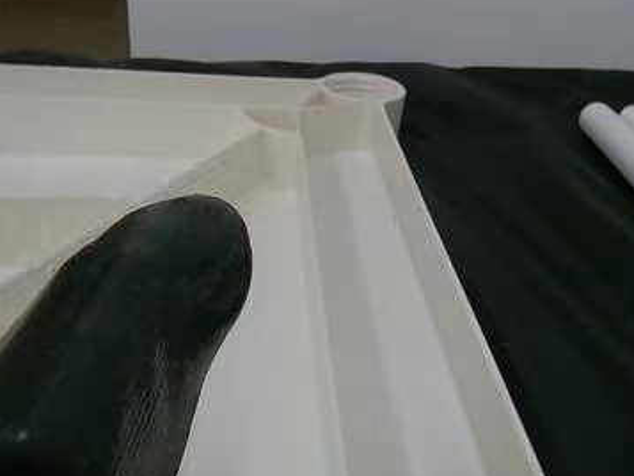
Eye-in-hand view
### Distance of the point at (368, 208) from camera < 200 millimeters?
a: Yes
b: No
b

### What distance separates the point at (187, 50) from the camera?
a: 559 millimeters
b: 268 millimeters
c: 1167 millimeters
d: 2437 millimeters
a

### Estimate how far from the lens the point at (570, 325) is.
a: 134 millimeters
b: 640 millimeters
c: 61 millimeters
d: 293 millimeters
d

### Is the point at (576, 368) less than 150 millimeters from the camera?
a: No
b: Yes
a

